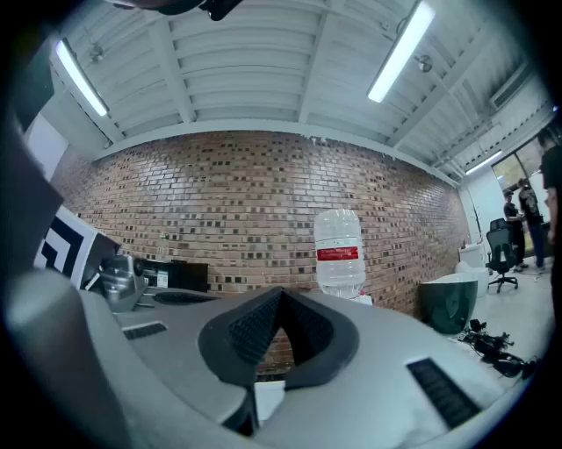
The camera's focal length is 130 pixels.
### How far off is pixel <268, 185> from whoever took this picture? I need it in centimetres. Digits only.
112

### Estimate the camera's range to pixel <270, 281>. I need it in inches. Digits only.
36

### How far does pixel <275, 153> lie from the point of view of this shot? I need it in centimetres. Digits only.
124

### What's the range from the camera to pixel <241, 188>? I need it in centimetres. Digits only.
108

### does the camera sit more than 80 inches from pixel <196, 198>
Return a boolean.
false

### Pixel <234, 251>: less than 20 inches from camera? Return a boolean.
false

